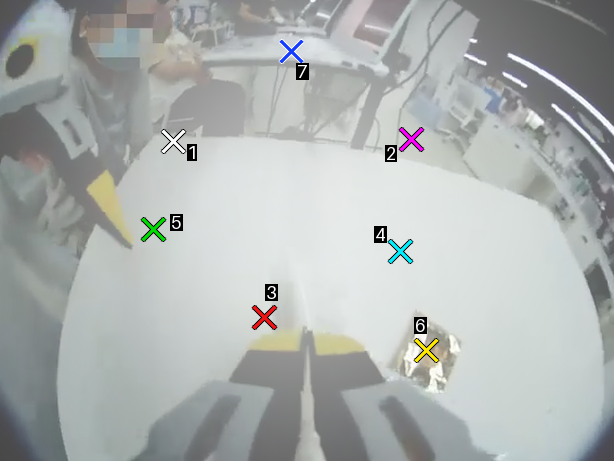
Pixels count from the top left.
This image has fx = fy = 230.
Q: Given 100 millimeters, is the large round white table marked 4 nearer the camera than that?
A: No.
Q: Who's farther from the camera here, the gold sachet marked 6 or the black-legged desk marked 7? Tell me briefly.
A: I think the black-legged desk.
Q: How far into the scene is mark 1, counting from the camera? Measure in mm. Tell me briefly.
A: 293 millimeters or so.
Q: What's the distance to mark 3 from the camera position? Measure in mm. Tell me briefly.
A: I'd estimate 170 millimeters.
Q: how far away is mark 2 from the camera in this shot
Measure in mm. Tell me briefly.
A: It's roughly 2530 millimeters from the lens.
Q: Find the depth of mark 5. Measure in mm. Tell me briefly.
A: It's roughly 193 millimeters from the lens.
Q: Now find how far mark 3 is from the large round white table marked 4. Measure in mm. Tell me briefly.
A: ~167 millimeters
